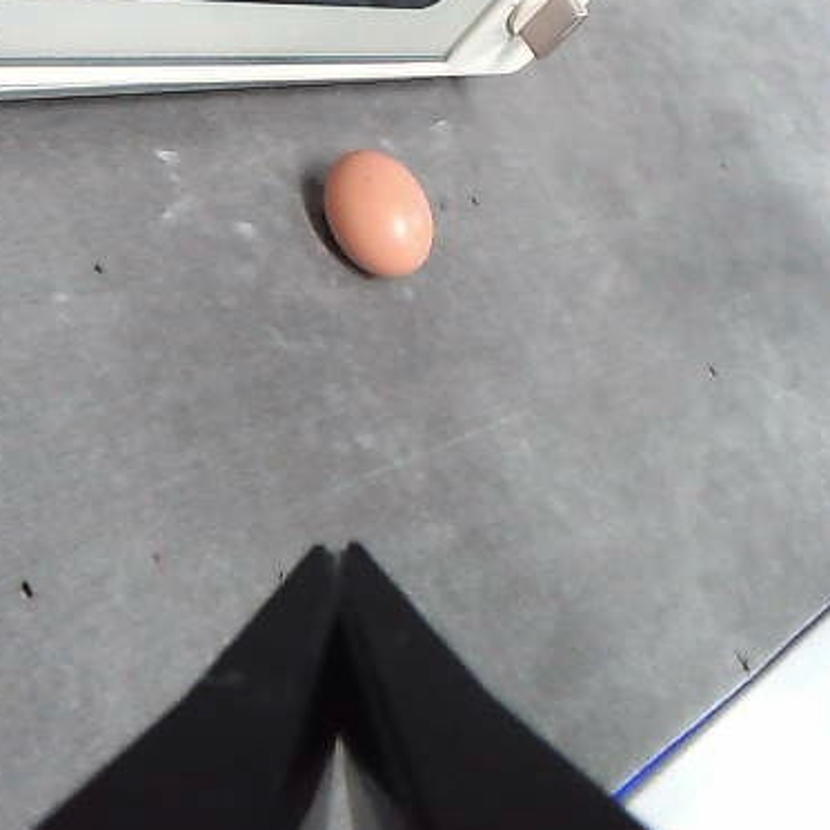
Would a ruler show the egg @ (374, 199) as wider than 2.7 cm? Yes or no?

Yes

